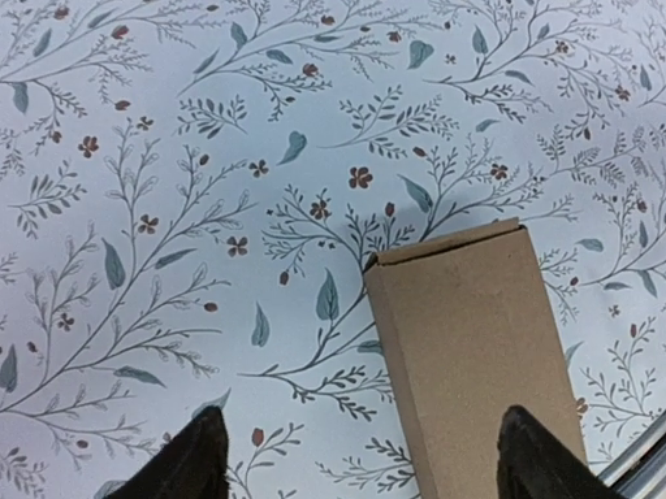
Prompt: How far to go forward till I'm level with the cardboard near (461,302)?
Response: 12.4 centimeters in the pointing direction.

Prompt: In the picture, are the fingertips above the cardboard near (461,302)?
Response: No.

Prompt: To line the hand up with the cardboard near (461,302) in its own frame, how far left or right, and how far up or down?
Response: It's 5.2 centimeters right and 5.7 centimeters down in the gripper's frame.

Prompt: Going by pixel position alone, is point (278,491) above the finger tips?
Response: No.

